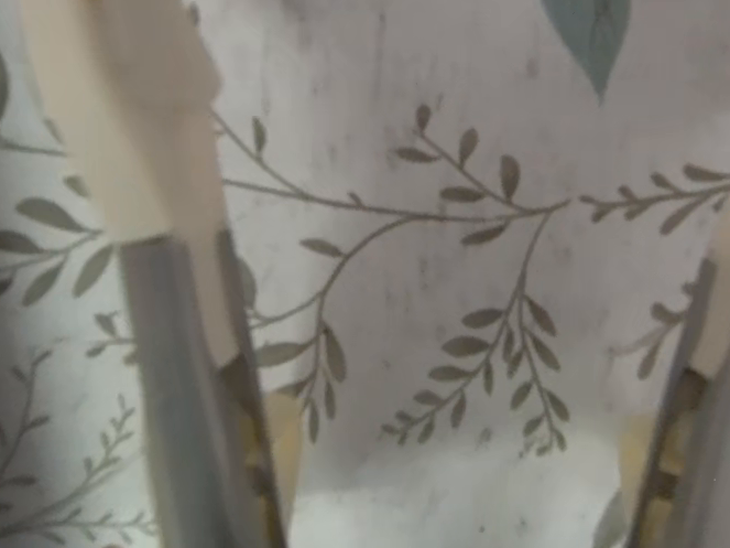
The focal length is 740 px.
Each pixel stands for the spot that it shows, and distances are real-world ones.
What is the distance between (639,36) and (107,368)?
0.090m

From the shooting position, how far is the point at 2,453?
11.8 cm

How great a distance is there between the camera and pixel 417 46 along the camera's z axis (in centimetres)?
10.4

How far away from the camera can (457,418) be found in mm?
115

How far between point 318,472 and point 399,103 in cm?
5.4

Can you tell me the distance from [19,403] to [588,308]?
85 millimetres

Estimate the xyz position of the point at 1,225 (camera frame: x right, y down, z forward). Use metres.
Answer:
(-0.049, -0.007, 0.111)

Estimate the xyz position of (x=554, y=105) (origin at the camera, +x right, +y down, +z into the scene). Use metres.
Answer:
(0.028, -0.023, 0.105)

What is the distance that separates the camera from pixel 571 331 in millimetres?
112

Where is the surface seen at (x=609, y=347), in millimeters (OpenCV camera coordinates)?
(39, 11, 112)

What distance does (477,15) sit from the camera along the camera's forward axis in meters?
0.102

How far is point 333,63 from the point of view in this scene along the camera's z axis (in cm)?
10.5

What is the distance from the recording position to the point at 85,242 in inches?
4.37

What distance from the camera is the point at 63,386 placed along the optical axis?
0.116 metres

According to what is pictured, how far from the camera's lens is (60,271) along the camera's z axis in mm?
112
